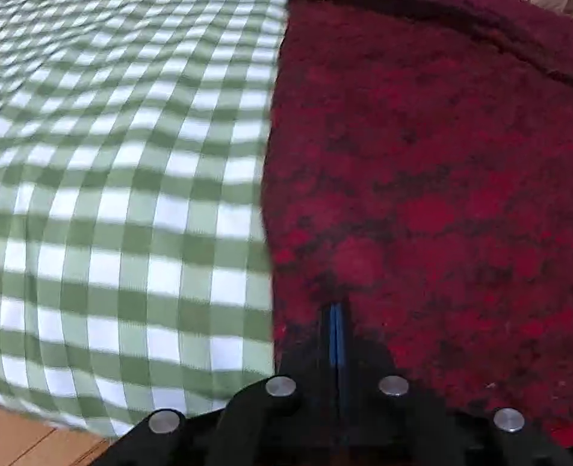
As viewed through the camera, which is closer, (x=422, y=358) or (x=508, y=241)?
(x=422, y=358)

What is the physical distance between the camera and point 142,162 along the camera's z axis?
0.17 metres

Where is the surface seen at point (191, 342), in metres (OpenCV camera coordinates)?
(-0.040, 0.045, 0.146)

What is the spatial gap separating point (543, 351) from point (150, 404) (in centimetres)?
18.0

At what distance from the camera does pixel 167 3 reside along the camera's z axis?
11.60 inches

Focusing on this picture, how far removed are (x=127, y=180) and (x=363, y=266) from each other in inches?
4.57

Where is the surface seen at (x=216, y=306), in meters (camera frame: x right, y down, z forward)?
(-0.029, 0.031, 0.151)

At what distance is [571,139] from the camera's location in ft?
0.70

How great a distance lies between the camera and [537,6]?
0.35 metres

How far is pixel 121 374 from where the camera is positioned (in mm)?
140

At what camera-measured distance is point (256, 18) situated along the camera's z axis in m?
0.28

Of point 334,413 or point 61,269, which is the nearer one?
point 334,413

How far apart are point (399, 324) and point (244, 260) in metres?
0.07

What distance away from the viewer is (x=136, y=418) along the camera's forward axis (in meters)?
0.14

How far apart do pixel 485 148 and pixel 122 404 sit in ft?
0.77

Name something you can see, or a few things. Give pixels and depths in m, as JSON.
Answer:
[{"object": "green-and-white checked cover", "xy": [59, 180], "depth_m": 0.163}, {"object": "dark red patterned knit garment", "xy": [450, 180], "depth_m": 0.174}]

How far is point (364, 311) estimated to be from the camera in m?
0.14

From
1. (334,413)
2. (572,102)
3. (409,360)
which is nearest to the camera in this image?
(334,413)
